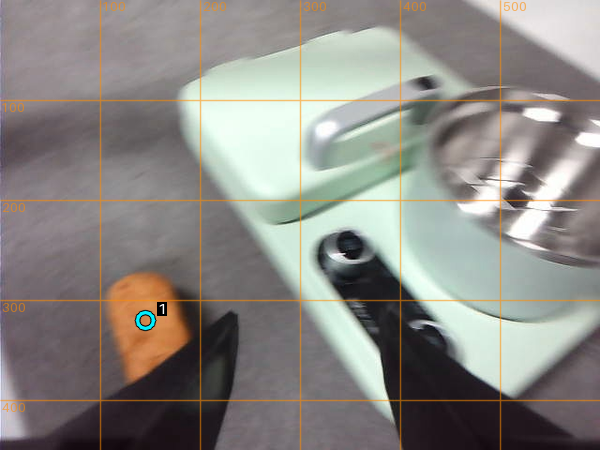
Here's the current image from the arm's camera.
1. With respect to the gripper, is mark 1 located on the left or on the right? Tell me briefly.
Left, that's it.
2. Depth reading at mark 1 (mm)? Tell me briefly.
Looks like 292mm.
